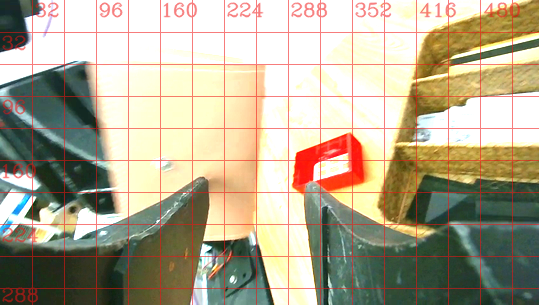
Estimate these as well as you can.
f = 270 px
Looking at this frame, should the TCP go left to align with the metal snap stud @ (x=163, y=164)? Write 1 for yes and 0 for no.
1
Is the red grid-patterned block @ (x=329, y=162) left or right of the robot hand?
right
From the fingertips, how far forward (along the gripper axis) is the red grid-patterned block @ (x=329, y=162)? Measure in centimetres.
17.1
